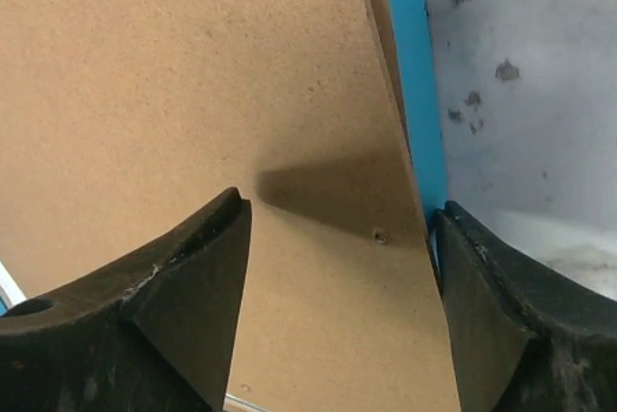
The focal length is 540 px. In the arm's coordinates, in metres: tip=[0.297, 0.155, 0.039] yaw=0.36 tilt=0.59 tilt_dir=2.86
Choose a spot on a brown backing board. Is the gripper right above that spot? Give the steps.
Brown backing board: at (146, 36)
Going straight down, the gripper lands at: (351, 201)
Gap right in the image ≈ -0.065 m
Gap up in the image ≈ 0.040 m
Image right, in the arm's axes = (cos(yaw), sin(yaw)) = (cos(0.36), sin(0.36)) = (0.936, 0.352)
Image up, in the arm's axes = (-sin(yaw), cos(yaw)) = (-0.352, 0.936)
Move = gap right × image right + gap up × image up = -0.065 × (0.936, 0.352) + 0.040 × (-0.352, 0.936) = (-0.075, 0.015) m
New position = tip + move = (0.297, 0.155) + (-0.075, 0.015) = (0.222, 0.170) m
Length of the move = √((-0.075)² + 0.015²) = 0.076 m
Lined up (within 0.02 m)? 0.076 ≥ 0.02, so no
